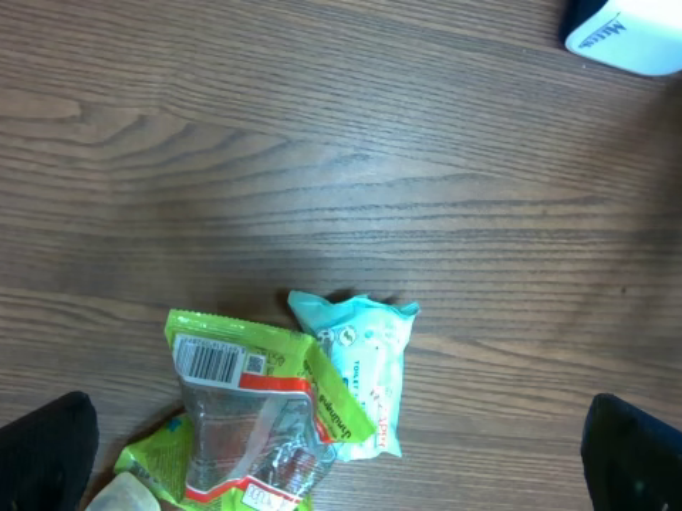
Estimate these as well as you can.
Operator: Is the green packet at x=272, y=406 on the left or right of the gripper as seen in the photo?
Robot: Left.
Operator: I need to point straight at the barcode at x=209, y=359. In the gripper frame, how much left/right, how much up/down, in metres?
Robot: 0.065 metres to the left, 0.085 metres down.
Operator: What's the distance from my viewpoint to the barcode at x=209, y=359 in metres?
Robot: About 0.245 metres.
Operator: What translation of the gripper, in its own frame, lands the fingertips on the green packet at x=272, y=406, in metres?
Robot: 0.034 metres to the left, 0.120 metres down, 0.127 metres forward.
